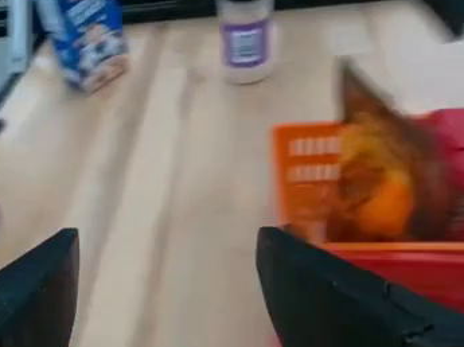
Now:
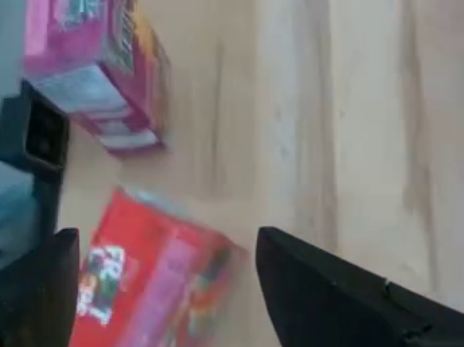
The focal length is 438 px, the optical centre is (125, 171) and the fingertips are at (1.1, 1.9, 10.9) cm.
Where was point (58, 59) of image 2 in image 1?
out of view
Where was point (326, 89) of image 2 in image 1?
[98, 256]
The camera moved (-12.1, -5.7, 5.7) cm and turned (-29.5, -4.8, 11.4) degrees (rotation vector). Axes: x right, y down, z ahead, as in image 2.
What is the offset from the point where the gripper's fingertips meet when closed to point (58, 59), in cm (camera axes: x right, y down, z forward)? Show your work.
Match in image 1: out of view, so can't triangulate
Depth ≈ 19.7 cm
Right of the camera = (x − centre x) × depth ÷ focal length = (58 − 125) × 19.7 ÷ 438 = -3.0 cm
Down from the camera = (y − centre y) × depth ÷ focal length = (59 − 171) × 19.7 ÷ 438 = -5.0 cm
Offset = (right, down, depth) − fingertips = (-3.0, -5.0, 19.7) − (1.1, 1.9, 10.9) = (-4.1, -6.9, 8.8) cm
Is that point where the fingertips would close? no
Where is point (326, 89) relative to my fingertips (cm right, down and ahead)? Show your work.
Match in image 1: (98, 256)
Lens distortion: small
Corrected for the turn = (98, 256) rotated by (29.5, 4.8, -11.4) degrees = (130, 26)
Parallax in x = 130 − 326 = -196 px
Pixels from centre = 130 − 125 = 5 px
Depth = (focal length × move right − pixels from centre × move ahead) ÷ parallax = (438 × (-12.1) − 5 × 5.7) ÷ (-196) = (-5299.8 − 28.5) ÷ (-196) = -5328.3 ÷ (-196) = 27.2 cm
Right of the camera = (x − centre x) × depth ÷ focal length = (326 − 125) × 27.2 ÷ 438 = 12.5 cm
Down from the camera = (y − centre y) × depth ÷ focal length = (89 − 171) × 27.2 ÷ 438 = -5.1 cm
Offset = (right, down, depth) − fingertips = (12.5, -5.1, 27.2) − (1.1, 1.9, 10.9) = (11.4, -7.0, 16.3) cm
Is that point where the fingertips would close? no
